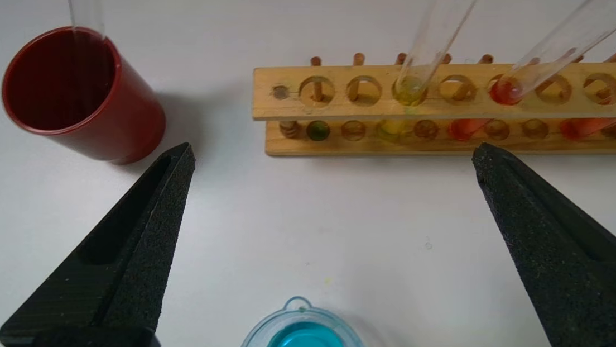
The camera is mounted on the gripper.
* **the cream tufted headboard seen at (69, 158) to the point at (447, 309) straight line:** no cream tufted headboard in view
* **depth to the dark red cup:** 29.6 centimetres
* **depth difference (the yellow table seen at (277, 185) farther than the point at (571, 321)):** no yellow table in this image
